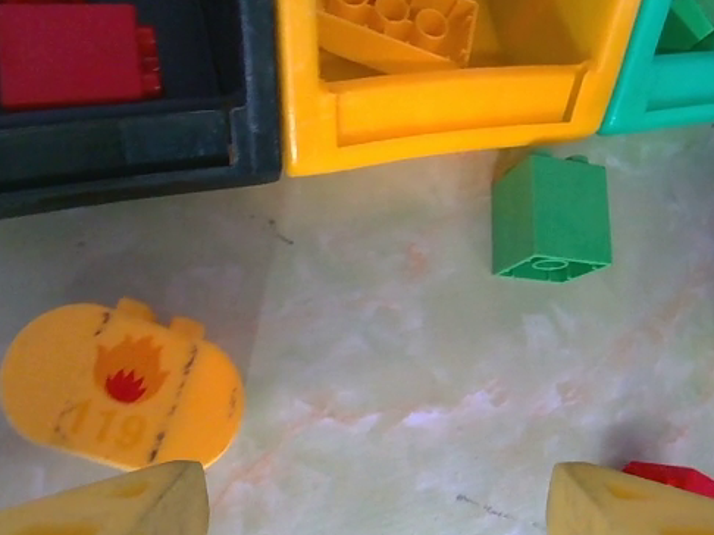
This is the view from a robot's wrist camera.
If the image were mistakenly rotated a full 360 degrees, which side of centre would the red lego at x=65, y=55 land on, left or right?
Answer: left
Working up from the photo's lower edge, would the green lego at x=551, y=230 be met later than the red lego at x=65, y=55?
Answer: no
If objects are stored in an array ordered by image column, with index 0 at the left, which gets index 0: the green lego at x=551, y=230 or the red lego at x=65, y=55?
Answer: the red lego
